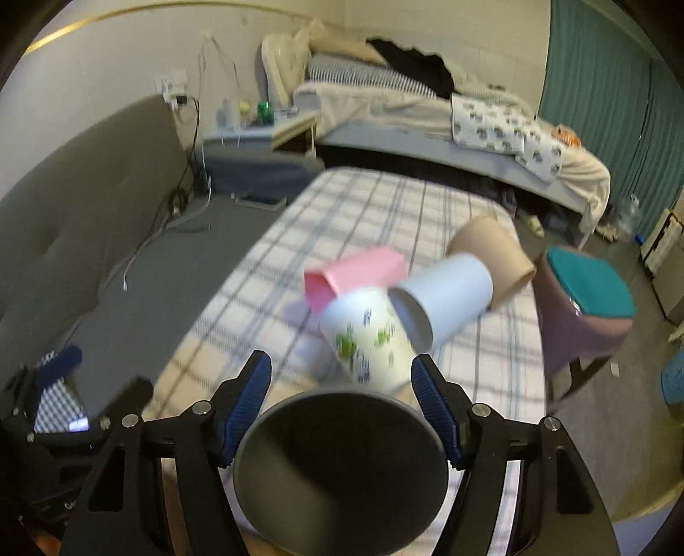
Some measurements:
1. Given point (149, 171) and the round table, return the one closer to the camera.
not in frame
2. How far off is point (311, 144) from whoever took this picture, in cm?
128.1
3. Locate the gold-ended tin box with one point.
not found
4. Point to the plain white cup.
(445, 300)
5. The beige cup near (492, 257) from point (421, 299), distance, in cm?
11.0
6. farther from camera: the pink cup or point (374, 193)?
point (374, 193)
